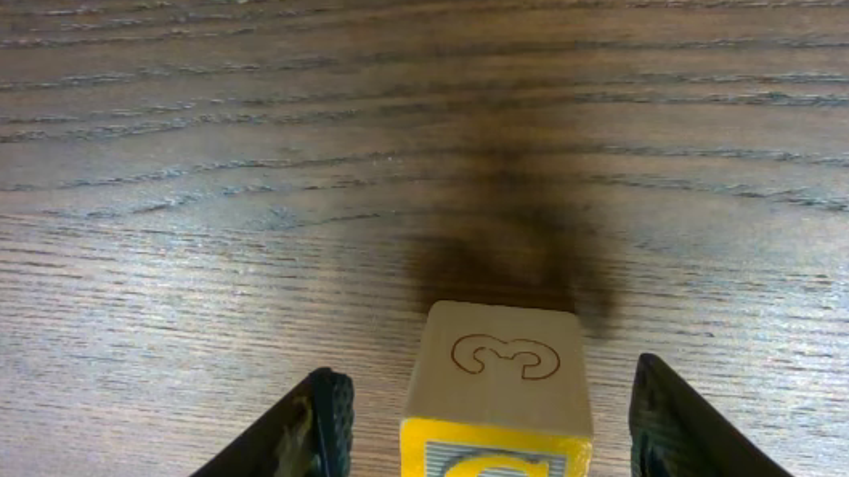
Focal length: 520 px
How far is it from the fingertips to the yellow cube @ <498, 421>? roughly 1.8 centimeters
